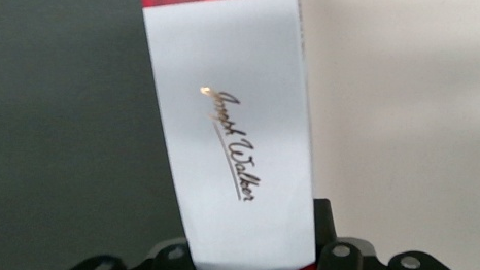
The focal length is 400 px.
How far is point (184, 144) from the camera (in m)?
0.093
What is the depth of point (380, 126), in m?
0.284
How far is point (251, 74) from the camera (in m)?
0.089
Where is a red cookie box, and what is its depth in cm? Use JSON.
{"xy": [228, 90], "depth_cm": 8.9}
